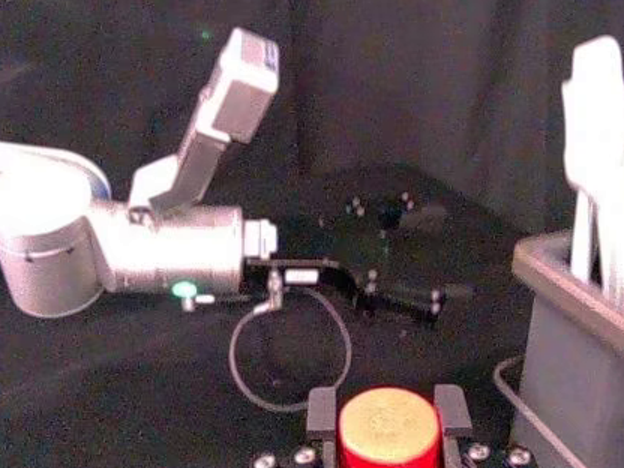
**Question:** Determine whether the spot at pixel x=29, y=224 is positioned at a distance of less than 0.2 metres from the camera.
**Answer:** No

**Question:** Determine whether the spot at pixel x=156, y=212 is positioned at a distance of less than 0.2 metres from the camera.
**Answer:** No

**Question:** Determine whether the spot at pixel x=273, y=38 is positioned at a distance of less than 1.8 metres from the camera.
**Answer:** Yes

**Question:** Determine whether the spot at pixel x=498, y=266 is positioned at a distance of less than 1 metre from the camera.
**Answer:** Yes

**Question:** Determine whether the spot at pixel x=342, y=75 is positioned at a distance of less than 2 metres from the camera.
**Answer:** Yes

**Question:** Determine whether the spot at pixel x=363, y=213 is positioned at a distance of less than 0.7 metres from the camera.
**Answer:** Yes

